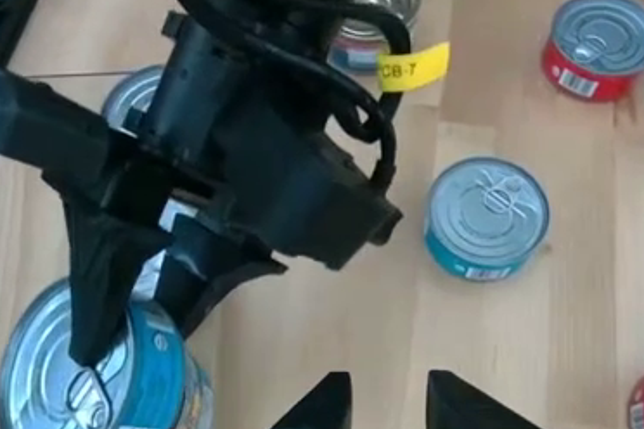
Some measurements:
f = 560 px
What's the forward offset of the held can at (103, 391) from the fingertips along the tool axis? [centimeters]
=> 10.6 centimeters
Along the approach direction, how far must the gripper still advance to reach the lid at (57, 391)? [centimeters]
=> 11.0 centimeters
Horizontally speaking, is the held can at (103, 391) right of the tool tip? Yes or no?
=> no
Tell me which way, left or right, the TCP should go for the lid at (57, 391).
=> left
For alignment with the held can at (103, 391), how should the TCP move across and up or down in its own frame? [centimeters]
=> left: 10.4 centimeters, then down: 5.8 centimeters
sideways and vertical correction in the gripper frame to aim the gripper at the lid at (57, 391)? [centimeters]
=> left: 12.5 centimeters, then down: 6.1 centimeters
